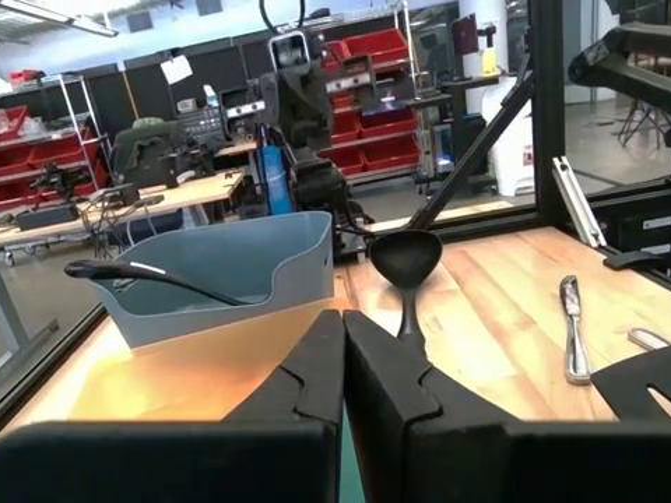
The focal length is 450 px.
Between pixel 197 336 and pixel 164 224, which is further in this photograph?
pixel 164 224

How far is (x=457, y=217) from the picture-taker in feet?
2.576

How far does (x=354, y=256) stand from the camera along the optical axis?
749mm

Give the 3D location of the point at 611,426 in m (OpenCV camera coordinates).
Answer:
(0.022, 0.014, 0.037)

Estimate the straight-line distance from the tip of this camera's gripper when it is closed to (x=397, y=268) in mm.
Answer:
520

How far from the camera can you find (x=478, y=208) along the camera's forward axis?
822 mm

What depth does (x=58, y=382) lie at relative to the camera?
1.701 ft

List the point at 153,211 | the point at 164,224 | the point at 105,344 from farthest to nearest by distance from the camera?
the point at 164,224, the point at 153,211, the point at 105,344

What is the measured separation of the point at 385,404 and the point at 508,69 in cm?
412.2

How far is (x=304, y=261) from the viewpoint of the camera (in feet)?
1.483

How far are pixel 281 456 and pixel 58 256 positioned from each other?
4.737 metres

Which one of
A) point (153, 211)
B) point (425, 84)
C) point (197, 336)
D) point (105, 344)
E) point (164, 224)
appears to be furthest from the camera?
point (425, 84)

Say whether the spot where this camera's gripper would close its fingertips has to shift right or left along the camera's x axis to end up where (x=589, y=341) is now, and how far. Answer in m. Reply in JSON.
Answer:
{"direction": "right", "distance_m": 0.236}

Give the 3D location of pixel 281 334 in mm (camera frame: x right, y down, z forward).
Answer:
(-55, 83, 452)

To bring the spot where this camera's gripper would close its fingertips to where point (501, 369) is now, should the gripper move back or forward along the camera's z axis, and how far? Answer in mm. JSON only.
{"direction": "forward", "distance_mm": 312}

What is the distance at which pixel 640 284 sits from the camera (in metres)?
0.527

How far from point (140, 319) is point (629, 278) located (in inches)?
21.65

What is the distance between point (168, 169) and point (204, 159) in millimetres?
265

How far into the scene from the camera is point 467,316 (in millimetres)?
520

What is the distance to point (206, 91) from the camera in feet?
12.382

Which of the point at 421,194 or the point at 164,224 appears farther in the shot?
the point at 421,194

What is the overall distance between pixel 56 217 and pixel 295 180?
1.815m

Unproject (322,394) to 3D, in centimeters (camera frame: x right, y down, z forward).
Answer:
(-0.2, 2.1, 6.5)

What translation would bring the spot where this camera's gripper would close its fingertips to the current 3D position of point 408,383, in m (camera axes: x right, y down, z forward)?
(0.009, 0.000, -0.040)

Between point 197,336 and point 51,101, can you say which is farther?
point 51,101

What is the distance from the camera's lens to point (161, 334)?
1.510 feet

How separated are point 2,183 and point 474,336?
4149 millimetres
